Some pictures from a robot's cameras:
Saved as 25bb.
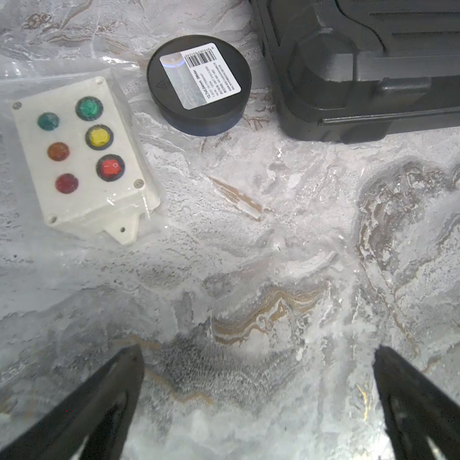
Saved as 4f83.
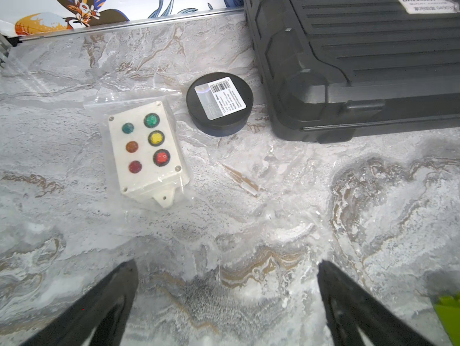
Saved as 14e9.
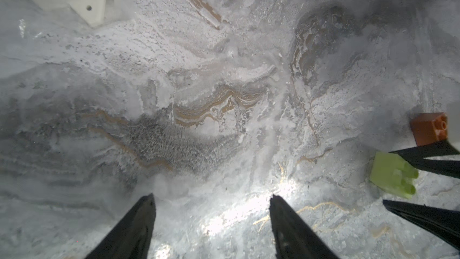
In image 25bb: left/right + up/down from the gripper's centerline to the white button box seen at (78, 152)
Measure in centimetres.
10.9 left, 5.1 up

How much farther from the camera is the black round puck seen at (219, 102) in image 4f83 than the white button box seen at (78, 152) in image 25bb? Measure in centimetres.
7.9

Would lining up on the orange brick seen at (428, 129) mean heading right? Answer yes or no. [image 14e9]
yes

